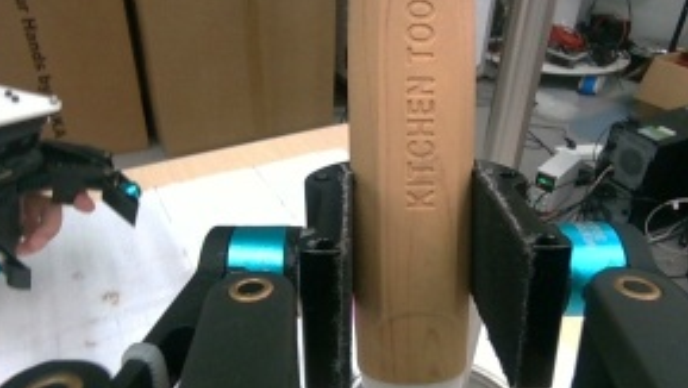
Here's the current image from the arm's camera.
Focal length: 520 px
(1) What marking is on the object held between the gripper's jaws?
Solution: Engraved capital letters
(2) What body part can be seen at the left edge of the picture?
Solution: A person's hand
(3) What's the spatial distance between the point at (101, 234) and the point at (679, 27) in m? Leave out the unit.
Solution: 3.08
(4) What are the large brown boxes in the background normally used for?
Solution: Packing and storing things
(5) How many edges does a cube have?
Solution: Twelve
